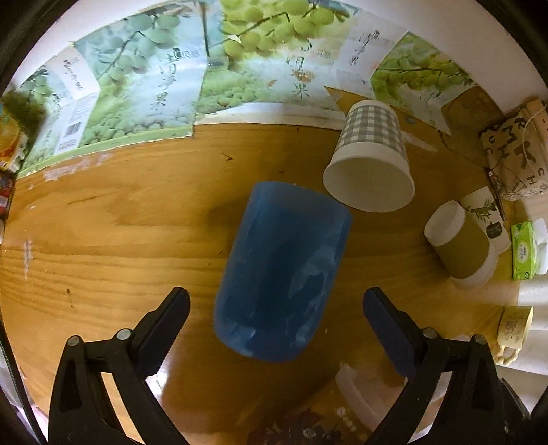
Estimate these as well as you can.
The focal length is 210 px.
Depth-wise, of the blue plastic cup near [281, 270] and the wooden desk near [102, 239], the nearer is the blue plastic cup.
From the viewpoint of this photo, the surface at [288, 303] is 0.106 m away.
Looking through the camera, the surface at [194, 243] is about 0.157 m away.
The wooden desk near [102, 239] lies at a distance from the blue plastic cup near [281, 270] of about 0.164 m.
